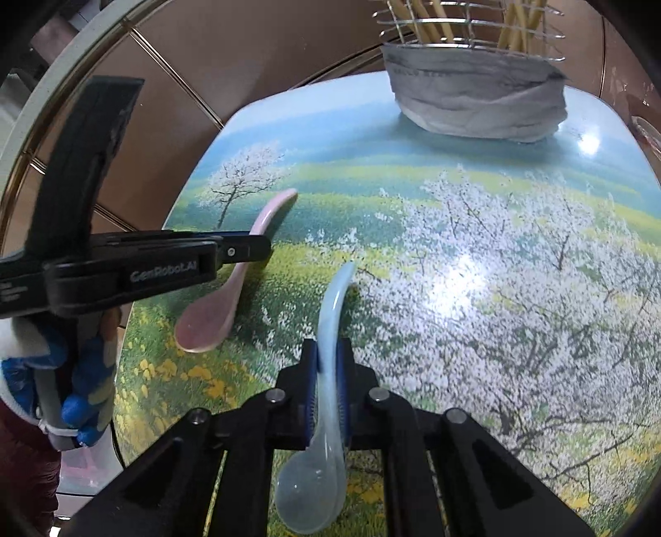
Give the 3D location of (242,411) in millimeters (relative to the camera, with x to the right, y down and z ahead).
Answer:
(-27, 42, 69)

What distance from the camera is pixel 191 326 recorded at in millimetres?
161

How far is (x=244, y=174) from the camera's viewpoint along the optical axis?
0.811 ft

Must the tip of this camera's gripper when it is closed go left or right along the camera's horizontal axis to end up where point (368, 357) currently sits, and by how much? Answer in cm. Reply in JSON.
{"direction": "right", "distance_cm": 2.1}

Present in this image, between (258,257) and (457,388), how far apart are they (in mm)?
146

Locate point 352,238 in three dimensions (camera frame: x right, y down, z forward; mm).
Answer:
(17, -26, 164)

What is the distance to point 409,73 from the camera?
127mm

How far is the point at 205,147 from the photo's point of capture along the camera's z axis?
370 mm

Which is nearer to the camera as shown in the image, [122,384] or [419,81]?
[419,81]

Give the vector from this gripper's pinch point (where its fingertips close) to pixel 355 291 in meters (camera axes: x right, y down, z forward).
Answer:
(0.016, -0.029, 0.020)

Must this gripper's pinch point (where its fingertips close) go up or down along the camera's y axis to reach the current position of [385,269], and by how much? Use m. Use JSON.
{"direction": "up", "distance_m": 0.042}

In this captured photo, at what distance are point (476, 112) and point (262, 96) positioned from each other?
0.389m

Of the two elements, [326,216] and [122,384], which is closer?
[326,216]

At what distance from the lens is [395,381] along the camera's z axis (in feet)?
0.396

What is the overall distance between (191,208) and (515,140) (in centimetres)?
34.1

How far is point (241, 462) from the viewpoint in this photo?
0.049 meters

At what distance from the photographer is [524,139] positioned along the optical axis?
128 mm

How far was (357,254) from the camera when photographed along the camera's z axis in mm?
158

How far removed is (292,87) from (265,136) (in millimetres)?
218

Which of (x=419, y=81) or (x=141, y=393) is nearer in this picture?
(x=419, y=81)

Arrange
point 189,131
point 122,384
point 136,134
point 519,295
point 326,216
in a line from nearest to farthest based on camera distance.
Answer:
point 519,295 → point 326,216 → point 122,384 → point 136,134 → point 189,131

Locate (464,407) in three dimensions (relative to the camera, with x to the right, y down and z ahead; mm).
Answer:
(68, 64, 101)

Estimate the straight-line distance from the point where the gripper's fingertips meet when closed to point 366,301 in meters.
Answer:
0.035

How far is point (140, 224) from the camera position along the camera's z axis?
0.380 metres

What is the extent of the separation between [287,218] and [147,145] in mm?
337

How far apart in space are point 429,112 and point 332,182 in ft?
0.313

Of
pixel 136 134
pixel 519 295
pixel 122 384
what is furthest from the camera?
pixel 136 134
